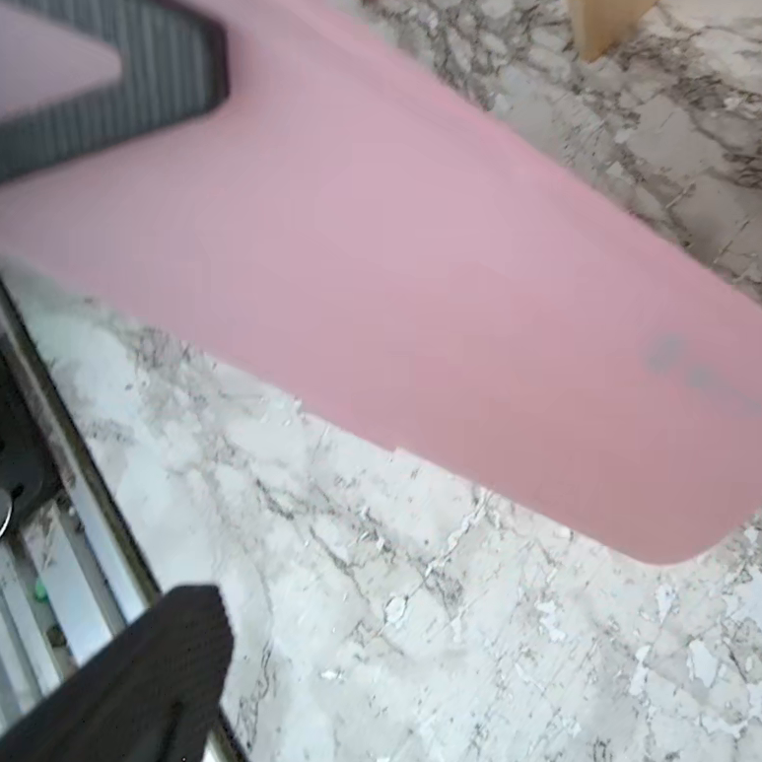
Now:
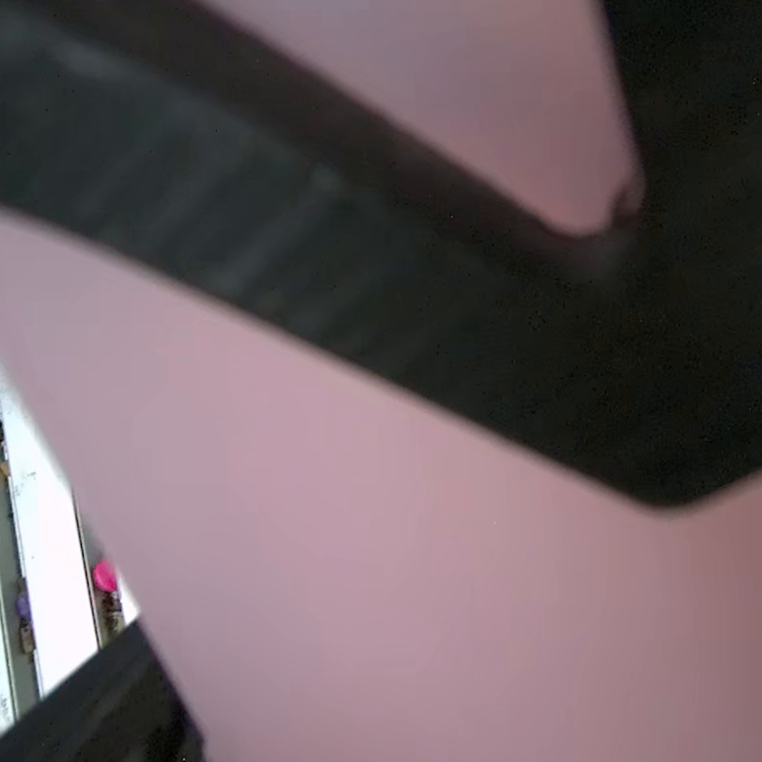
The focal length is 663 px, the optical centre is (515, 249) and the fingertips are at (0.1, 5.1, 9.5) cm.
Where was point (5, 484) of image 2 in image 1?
[75, 668]
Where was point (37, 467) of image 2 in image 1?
[89, 625]
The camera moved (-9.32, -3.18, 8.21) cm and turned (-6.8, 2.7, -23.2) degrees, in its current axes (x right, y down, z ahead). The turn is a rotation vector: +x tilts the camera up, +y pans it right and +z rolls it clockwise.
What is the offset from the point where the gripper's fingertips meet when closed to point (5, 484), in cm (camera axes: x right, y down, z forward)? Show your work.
Same point in image 1: (75, 668)
Lens distortion: small, but non-square pixels can throw off triangulation
Estimated depth ≈ 25.1 cm
Right of the camera ≈ -19.4 cm
Down from the camera ≈ 8.3 cm
From the fingertips = (right, down, depth) - fingertips = (-19.4, 8.3, 25.1) - (0.1, 5.1, 9.5) = (-19.5, 3.2, 15.6) cm
Between the fingers? no
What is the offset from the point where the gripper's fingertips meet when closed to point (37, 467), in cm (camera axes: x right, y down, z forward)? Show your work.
Same point in image 1: (89, 625)
Lens distortion: small, but non-square pixels can throw off triangulation
Estimated depth ≈ 25.1 cm
Right of the camera ≈ -18.2 cm
Down from the camera ≈ 7.7 cm
From the fingertips = (right, down, depth) - fingertips = (-18.2, 7.7, 25.1) - (0.1, 5.1, 9.5) = (-18.3, 2.6, 15.6) cm
Between the fingers? no
